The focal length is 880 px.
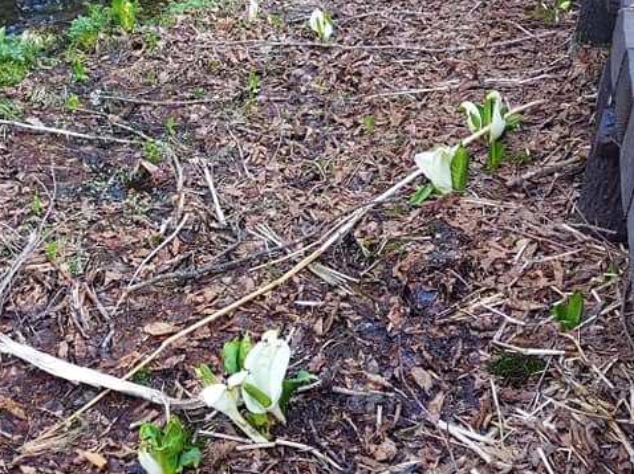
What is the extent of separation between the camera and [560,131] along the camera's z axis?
2.61 meters

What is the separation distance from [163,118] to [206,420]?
1.49 m

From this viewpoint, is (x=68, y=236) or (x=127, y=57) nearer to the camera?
(x=68, y=236)

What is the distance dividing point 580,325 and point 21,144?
76.6 inches

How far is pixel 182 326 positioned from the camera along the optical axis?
2.14 meters

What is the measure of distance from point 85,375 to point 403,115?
1410mm

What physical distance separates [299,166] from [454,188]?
1.86ft

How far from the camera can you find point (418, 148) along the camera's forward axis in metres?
2.70

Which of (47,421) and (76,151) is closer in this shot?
(47,421)

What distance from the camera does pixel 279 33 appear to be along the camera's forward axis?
362cm

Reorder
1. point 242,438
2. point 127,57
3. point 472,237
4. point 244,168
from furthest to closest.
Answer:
point 127,57
point 244,168
point 472,237
point 242,438

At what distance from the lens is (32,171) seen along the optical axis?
281 centimetres

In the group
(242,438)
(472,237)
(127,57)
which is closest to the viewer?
(242,438)

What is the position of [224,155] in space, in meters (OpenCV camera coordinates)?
(-0.30, -0.26, 2.82)

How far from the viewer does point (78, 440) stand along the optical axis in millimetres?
1900

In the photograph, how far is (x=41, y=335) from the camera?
2175 millimetres

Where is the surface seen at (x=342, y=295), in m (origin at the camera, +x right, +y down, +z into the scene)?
(0.06, 0.14, 2.17)

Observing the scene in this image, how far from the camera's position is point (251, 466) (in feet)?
5.88

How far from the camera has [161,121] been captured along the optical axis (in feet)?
10.1

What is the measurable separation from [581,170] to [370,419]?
99 centimetres

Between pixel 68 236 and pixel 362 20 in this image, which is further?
pixel 362 20

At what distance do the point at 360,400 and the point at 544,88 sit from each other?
56.3 inches

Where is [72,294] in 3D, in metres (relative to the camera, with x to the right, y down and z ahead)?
(-0.64, 0.15, 2.27)
